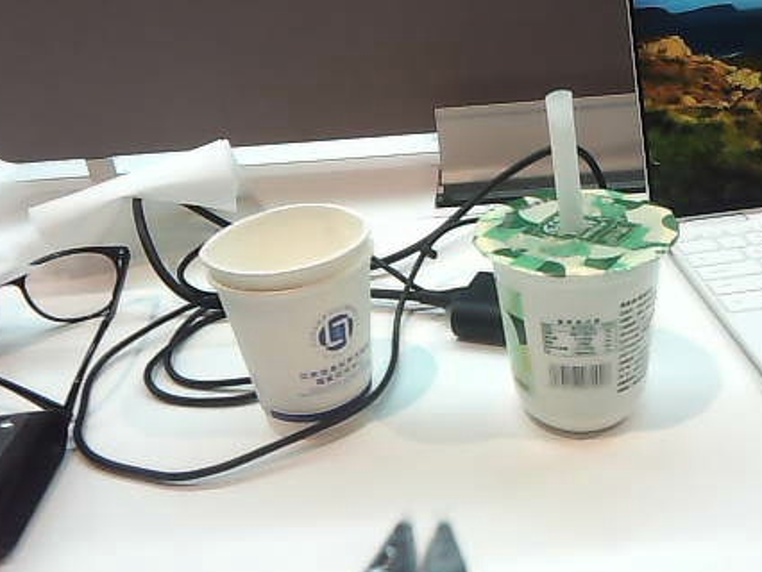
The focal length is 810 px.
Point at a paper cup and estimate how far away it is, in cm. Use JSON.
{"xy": [296, 308], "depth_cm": 35.2}
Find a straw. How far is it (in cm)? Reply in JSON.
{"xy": [566, 165], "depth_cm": 34.2}
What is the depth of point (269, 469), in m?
0.370
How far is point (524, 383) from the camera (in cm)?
37.6
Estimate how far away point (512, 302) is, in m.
0.350
